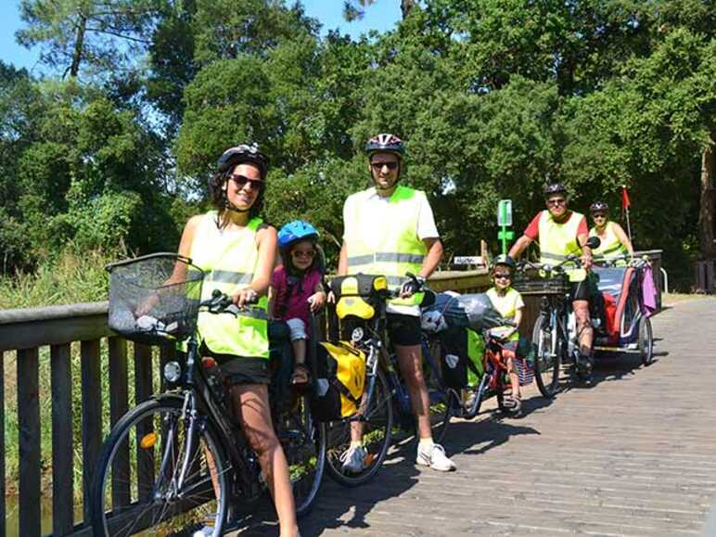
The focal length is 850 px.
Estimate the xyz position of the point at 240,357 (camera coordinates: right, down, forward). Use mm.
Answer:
(-520, 395, 3789)

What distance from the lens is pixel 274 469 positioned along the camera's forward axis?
3.83 metres

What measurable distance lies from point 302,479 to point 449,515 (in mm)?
876

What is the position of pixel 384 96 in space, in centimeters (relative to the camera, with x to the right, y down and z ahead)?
(87, -568, 2825)

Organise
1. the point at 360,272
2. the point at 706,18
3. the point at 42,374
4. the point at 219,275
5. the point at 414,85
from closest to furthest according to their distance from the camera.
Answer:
1. the point at 219,275
2. the point at 360,272
3. the point at 42,374
4. the point at 706,18
5. the point at 414,85

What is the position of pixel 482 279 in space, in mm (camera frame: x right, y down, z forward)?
(1233, 110, 8445)

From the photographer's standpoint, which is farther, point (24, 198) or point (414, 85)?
point (24, 198)

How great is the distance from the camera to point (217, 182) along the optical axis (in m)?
3.93

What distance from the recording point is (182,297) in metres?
3.44

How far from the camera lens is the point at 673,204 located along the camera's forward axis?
27.5 meters

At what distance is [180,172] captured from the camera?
1453 inches

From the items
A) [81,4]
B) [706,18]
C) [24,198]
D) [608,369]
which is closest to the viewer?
[608,369]

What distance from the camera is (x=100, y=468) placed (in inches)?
130

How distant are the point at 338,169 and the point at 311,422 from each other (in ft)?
83.4

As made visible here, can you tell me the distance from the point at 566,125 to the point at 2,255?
22.5 metres

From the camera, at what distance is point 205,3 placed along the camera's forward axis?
44.4 m

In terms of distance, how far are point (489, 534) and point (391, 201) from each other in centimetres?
203

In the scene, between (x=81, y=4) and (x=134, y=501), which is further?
(x=81, y=4)

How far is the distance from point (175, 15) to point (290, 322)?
4386 cm

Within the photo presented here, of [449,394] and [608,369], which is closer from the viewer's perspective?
[449,394]

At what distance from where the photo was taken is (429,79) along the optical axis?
28.0 m

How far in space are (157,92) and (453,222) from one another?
850 inches

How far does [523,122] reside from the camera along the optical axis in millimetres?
26562
